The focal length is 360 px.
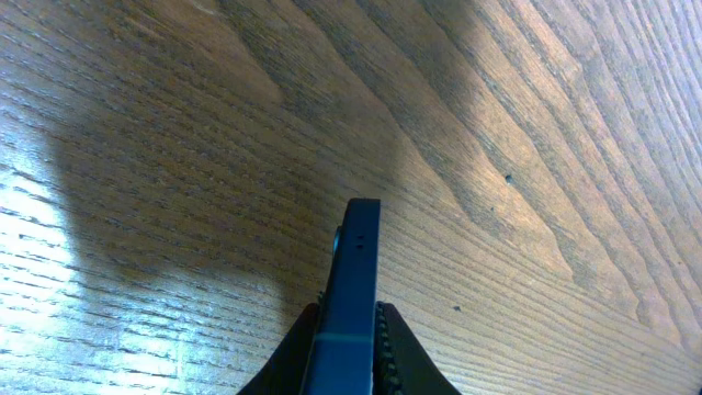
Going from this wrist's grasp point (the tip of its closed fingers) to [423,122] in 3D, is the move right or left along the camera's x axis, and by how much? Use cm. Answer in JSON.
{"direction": "right", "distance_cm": 2.3}

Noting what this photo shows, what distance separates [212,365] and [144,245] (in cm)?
4.2

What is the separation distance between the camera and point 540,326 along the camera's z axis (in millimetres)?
174

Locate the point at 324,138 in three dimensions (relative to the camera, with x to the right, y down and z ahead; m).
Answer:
(-0.008, -0.016, 0.098)

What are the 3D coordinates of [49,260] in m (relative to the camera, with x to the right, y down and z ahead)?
(-0.068, 0.014, 0.078)

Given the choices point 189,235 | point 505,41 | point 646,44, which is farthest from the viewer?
point 646,44

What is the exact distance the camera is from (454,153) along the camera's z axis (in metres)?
0.119

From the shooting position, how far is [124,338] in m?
0.090

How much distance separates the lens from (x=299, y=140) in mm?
95

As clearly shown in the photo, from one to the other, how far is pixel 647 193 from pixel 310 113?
18.6 cm

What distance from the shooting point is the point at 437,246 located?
12.8cm

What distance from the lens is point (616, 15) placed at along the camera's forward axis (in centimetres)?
13.4

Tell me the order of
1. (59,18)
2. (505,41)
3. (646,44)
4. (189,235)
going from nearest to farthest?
(59,18)
(189,235)
(505,41)
(646,44)

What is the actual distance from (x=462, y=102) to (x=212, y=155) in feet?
0.255

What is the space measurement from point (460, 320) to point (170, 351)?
107 millimetres

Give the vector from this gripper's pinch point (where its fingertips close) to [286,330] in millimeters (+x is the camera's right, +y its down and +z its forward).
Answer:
(-20, 8, 16)

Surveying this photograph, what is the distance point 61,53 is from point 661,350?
36.1 centimetres

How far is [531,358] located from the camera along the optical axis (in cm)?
18.0

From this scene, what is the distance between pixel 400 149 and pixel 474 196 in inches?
1.49

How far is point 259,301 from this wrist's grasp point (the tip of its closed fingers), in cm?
2.8

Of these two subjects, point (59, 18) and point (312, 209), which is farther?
point (312, 209)

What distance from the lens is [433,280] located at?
133mm

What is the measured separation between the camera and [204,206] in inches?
3.53

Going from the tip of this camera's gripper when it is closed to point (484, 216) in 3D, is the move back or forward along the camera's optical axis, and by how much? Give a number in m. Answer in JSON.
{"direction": "forward", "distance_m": 0.039}

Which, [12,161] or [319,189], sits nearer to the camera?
[12,161]

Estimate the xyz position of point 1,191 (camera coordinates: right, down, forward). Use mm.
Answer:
(-71, -1, 72)

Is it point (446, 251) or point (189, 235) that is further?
point (446, 251)
